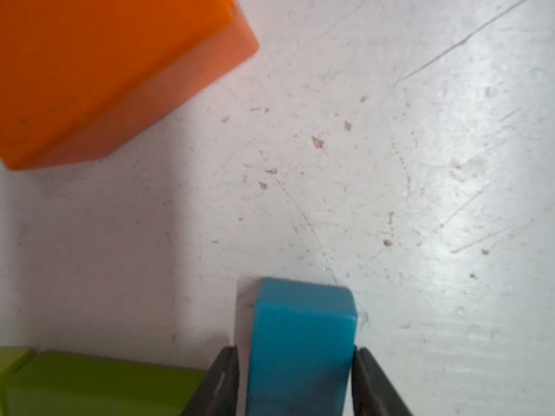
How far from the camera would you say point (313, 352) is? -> approximately 3 inches
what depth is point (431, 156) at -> approximately 3 inches
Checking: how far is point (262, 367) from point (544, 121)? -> approximately 4 inches
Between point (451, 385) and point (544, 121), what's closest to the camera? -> point (544, 121)
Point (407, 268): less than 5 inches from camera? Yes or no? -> yes
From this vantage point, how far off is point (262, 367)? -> approximately 4 inches
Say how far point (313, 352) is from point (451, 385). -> approximately 2 inches
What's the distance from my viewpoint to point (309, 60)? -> approximately 3 inches
